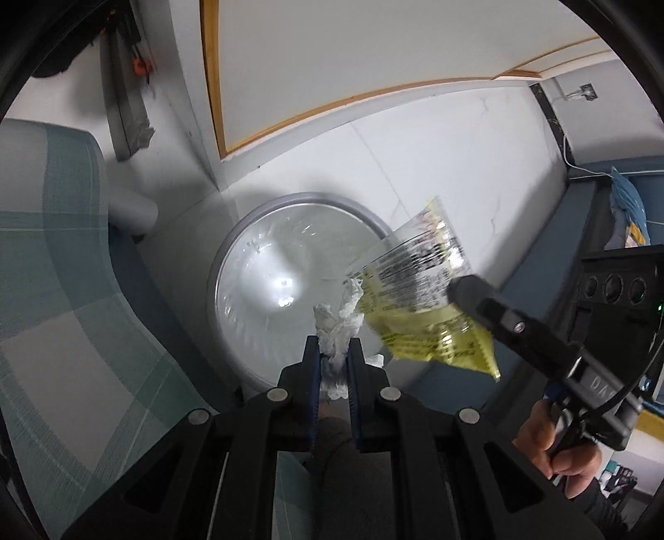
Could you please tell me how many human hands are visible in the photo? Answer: There is one human hand visible.
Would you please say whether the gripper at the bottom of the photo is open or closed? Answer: Nearly closed, gripping something white.
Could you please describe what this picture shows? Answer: A black gripper holds a crumpled white tissue above a round, pale bin-like container on a light tiled floor, while a second gripper device held by a person's hand grasps a yellow and clear plastic packet.
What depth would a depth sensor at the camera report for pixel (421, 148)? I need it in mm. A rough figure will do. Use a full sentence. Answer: The distance from the camera to pixel (421, 148) is 472 mm.
